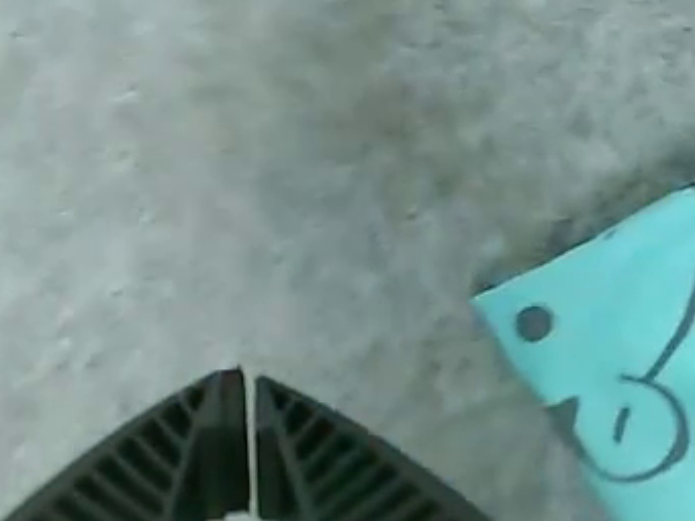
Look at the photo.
Given the spot at x=575, y=399 and the spot at x=389, y=113, return the one farther from the camera.
A: the spot at x=389, y=113
B: the spot at x=575, y=399

A

Tell me the distance from the camera to the spot at x=563, y=240.
A: 45.9cm
B: 14.8cm
C: 26.0cm

C

If I'm looking through this camera, how far away is the spot at x=646, y=336?
A: 16.7cm
B: 23.4cm

B

